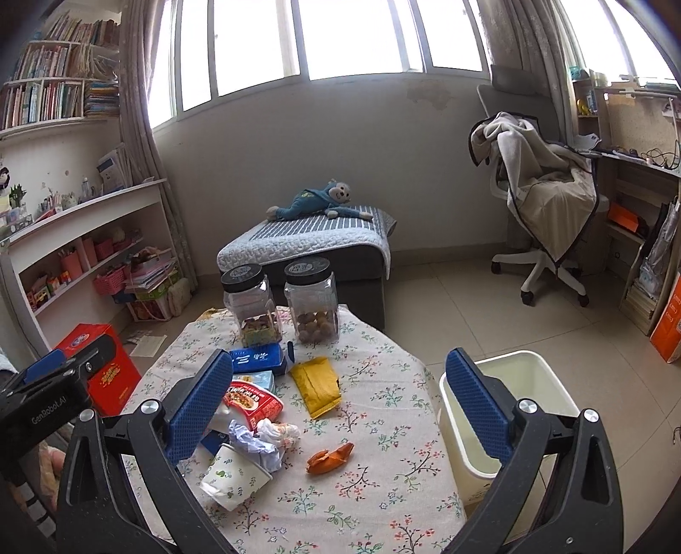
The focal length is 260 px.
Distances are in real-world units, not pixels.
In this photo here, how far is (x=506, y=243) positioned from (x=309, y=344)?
55.02 inches

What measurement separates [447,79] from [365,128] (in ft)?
1.80

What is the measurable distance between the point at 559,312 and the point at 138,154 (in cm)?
226.5

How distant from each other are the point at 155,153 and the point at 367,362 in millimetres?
1506

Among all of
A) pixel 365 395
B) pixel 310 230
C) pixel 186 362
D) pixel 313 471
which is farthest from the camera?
pixel 310 230

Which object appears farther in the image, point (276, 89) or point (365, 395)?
point (276, 89)

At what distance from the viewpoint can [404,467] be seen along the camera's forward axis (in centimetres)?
27.7

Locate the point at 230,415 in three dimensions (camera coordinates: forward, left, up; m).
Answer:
(0.309, 0.155, -0.192)

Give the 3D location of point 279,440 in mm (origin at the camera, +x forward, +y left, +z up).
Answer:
(299, 82, -217)

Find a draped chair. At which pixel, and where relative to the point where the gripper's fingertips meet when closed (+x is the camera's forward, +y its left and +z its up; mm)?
[544,204], offset (574, -727, 300)

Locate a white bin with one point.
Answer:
[528, 378]

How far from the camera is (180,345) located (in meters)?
0.58

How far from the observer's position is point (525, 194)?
2.489 feet

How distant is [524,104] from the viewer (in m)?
0.90

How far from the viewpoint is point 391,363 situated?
1.523 ft

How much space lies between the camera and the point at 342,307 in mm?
672

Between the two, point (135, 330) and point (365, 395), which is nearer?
point (365, 395)

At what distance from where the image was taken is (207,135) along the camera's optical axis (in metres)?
1.16

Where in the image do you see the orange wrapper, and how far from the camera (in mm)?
[330, 458], 289 mm

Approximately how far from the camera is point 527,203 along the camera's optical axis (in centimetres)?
75.6
